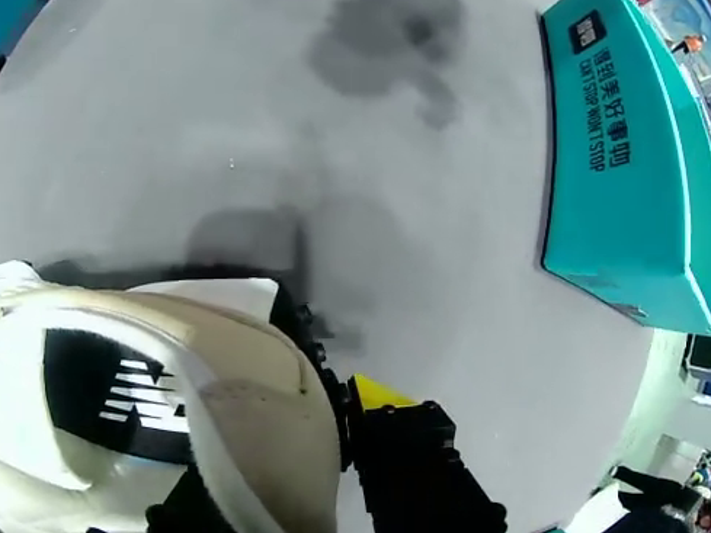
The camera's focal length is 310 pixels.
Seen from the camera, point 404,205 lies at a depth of 21 cm.
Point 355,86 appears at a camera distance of 20 cm.
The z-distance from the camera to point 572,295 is 25 cm.
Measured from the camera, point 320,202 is 19 cm away.
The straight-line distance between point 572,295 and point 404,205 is 20 cm.
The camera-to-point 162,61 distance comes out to 16 cm.
